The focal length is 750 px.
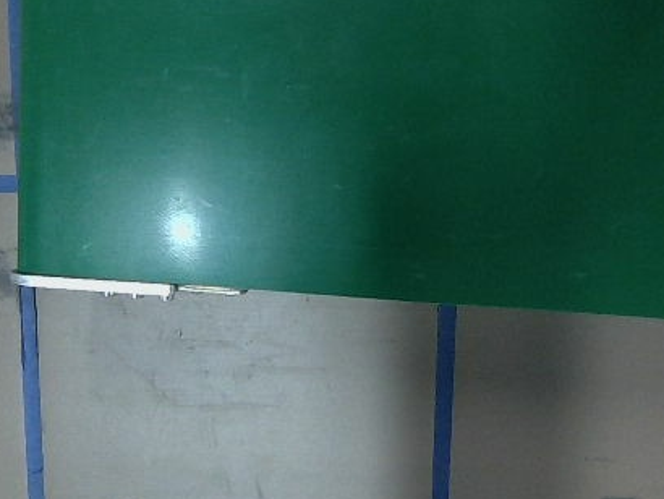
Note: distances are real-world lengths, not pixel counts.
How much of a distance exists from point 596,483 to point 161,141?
0.307 meters

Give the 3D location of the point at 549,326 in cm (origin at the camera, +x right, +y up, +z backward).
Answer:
(12.1, -4.3, -42.1)

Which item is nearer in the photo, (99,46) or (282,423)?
(99,46)

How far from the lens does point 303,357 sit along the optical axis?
0.429 m

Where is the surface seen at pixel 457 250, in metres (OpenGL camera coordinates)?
(0.059, 0.000, -0.352)

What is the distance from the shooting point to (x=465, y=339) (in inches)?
16.70

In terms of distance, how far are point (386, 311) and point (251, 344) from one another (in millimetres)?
79

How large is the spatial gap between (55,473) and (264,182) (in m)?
0.233

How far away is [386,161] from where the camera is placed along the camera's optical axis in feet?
1.144

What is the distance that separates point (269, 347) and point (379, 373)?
0.065m

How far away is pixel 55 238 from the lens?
0.356 metres

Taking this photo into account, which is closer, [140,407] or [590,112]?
[590,112]

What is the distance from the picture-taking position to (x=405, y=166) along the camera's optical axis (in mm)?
349

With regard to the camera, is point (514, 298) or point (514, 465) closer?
point (514, 298)

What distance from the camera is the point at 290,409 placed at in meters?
0.434

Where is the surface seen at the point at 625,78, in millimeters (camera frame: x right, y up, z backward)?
(133, 77, -343)

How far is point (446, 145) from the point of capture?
1.140 ft

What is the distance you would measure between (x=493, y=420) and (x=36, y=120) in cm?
29.2

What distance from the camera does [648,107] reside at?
344 mm

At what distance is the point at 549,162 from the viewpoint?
1.140ft

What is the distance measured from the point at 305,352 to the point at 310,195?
11.5 centimetres
